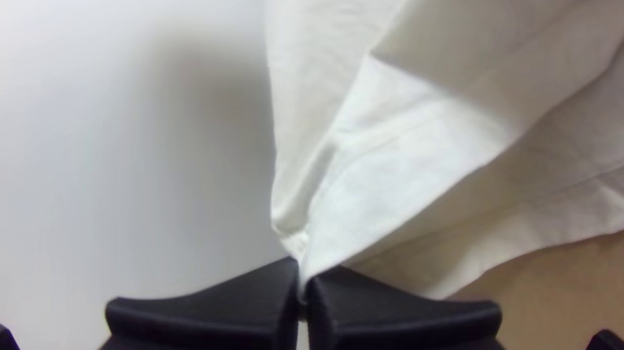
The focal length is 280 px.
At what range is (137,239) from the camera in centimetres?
26.0

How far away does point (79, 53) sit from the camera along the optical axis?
0.214m

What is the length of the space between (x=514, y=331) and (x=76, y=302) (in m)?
0.483

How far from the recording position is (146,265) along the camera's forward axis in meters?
0.264

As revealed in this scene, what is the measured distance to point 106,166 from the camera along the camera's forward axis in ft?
0.804

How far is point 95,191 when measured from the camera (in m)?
0.248

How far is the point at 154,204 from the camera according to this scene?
0.256 meters

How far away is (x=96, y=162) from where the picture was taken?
0.243m

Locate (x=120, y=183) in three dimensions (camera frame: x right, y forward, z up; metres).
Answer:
(-0.203, 0.249, -0.007)

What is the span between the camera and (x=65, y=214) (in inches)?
9.72

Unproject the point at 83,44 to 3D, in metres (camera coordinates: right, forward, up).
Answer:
(-0.255, 0.212, 0.154)

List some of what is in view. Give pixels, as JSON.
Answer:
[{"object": "shirt", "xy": [435, 135]}]
